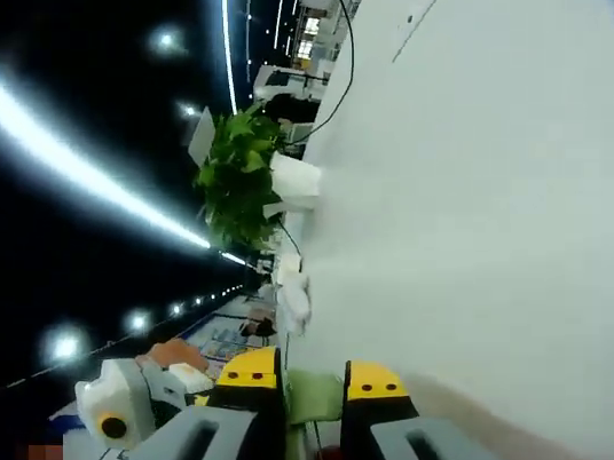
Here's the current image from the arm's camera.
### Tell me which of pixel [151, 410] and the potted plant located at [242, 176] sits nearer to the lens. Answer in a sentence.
From the camera's viewpoint, the closer of pixel [151, 410] and the potted plant located at [242, 176] is pixel [151, 410].

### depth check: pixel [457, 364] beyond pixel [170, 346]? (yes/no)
No

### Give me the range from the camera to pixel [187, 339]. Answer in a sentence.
Along the camera's viewing axis, pixel [187, 339] is 367.7 centimeters out.

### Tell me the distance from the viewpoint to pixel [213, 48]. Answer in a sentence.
The camera is separated from pixel [213, 48] by 311.7 centimeters.

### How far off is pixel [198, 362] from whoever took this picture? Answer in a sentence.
In this image, the depth of pixel [198, 362] is roughly 20.0 centimeters.

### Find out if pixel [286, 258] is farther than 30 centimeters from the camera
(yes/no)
Yes

